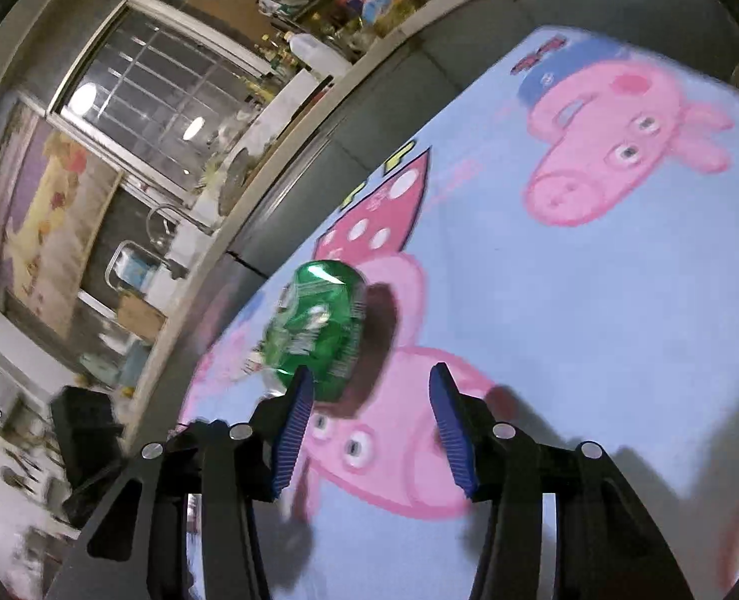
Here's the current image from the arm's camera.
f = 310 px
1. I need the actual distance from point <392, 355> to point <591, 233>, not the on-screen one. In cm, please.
13.8 cm
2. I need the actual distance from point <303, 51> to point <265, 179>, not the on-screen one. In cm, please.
49.5 cm
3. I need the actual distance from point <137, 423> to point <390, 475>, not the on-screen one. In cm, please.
119.9 cm
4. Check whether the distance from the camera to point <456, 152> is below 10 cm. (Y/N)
N
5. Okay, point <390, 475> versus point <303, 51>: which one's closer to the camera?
Point <390, 475>
